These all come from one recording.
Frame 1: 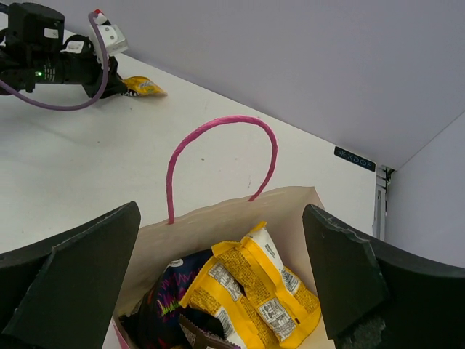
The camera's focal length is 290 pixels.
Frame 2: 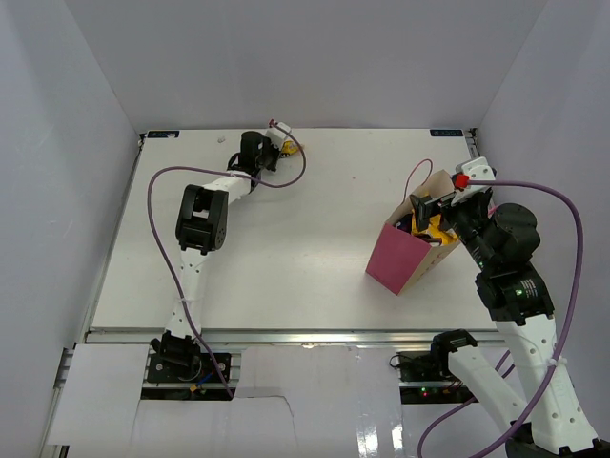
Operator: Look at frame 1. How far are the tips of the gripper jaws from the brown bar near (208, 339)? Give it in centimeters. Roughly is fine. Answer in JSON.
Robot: {"result_cm": 15}
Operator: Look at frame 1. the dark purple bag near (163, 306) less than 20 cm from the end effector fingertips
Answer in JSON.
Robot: {"result": true}
